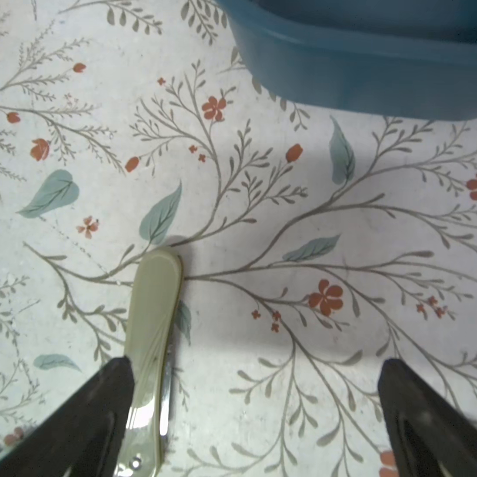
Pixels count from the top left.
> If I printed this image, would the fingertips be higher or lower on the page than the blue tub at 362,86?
lower
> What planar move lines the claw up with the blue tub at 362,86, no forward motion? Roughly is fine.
right: 2 inches and up: 3 inches
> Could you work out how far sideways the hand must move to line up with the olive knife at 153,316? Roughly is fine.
left: 2 inches
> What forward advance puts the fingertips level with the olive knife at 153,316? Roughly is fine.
2 inches
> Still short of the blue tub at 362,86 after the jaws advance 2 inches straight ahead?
yes
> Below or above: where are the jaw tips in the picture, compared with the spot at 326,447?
above
